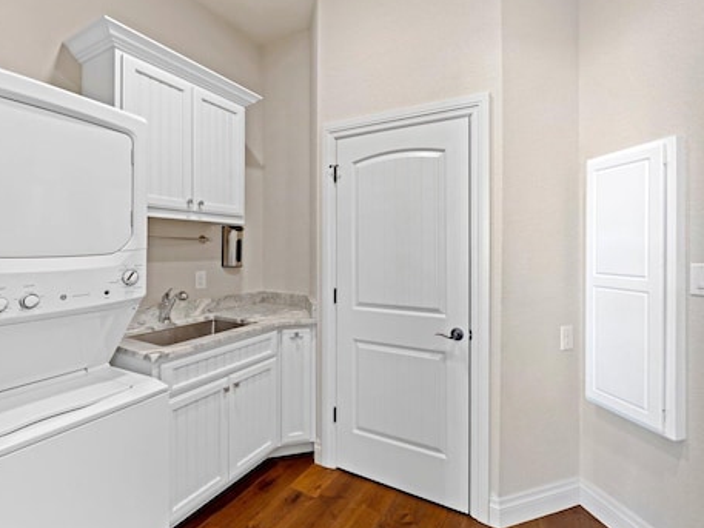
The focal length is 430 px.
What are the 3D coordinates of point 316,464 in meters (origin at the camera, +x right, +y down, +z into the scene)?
(-0.21, 1.21, 2.60)

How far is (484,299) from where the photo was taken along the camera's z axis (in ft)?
6.58

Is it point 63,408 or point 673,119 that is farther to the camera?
point 673,119

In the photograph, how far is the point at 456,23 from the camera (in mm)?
2069

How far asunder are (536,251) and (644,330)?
557 millimetres

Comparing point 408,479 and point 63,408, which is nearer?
point 63,408

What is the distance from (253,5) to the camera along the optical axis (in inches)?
110

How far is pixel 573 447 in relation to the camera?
212 centimetres

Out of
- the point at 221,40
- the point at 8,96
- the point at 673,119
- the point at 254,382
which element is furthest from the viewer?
the point at 221,40

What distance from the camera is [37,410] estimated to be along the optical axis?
4.41 feet

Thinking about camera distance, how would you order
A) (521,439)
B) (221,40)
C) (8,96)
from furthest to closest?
(221,40) → (521,439) → (8,96)

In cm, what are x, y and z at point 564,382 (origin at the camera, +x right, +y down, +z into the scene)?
(107, 59, 210)

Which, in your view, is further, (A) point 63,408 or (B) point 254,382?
(B) point 254,382

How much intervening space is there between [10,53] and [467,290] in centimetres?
230

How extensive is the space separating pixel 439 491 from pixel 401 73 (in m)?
2.18

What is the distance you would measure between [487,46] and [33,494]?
2379 millimetres

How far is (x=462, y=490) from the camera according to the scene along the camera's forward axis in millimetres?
2071

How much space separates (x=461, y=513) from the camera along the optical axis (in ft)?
6.78

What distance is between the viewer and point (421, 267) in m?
2.21

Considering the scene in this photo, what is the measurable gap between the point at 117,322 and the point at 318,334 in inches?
46.4

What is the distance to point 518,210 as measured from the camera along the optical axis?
199 cm

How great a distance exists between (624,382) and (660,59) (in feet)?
4.48

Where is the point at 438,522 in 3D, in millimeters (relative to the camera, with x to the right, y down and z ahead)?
(413, 1223, 2015)
